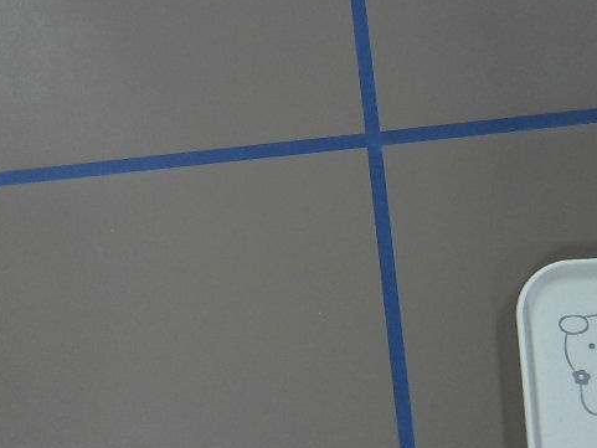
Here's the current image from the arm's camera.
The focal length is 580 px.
**How far is the spot at pixel (560,216) from me, looking through this camera? Roughly is fine. Tell me briefly.**
Maybe 38 cm.

**How far does the camera sit from the spot at pixel (37,21)? Roughly is fine. Tell me briefly.**
Close to 41 cm.

**What's the camera's distance to the spot at pixel (165,3)? Roughly is fine. Tell me briefly.**
Estimated at 41 cm.

**Please give distance of the spot at pixel (227,224) from the spot at pixel (140,78). Roughly is fine. Tell me briefly.**
Estimated: 12 cm.

